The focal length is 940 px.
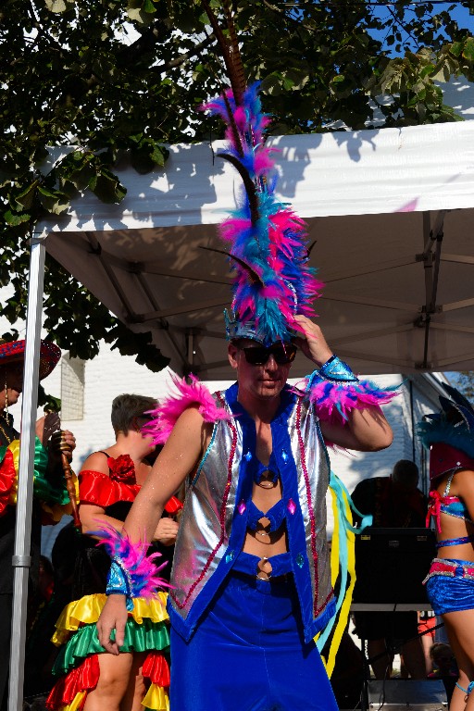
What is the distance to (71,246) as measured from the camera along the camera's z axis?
4.87 m

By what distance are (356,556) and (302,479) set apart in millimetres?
3078

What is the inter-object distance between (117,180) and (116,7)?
10.7 feet

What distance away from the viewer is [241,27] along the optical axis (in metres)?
5.95

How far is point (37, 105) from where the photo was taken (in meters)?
7.26

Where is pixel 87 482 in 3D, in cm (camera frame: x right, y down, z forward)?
(-71, 60, 445)

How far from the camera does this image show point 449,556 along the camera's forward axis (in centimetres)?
454

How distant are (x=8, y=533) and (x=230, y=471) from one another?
170 cm

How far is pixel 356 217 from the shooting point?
13.8 feet

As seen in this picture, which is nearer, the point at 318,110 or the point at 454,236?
the point at 454,236

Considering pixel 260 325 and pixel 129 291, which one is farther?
pixel 129 291

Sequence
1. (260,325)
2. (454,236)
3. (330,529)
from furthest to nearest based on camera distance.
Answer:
(330,529), (454,236), (260,325)

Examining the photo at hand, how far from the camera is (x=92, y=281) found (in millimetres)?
5562

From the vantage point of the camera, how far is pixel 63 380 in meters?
14.6

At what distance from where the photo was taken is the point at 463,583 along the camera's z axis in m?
4.43

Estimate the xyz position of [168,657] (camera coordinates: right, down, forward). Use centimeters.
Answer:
(-33, 144, 446)

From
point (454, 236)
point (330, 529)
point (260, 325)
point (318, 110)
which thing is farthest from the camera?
point (330, 529)

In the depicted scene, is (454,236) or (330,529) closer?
(454,236)

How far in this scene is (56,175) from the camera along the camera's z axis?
4148 millimetres

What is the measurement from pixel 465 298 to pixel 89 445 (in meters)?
8.78

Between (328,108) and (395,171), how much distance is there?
6.68 feet

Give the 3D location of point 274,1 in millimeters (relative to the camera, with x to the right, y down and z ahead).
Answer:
(238, -2247, 5957)

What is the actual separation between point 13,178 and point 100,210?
21.6 inches
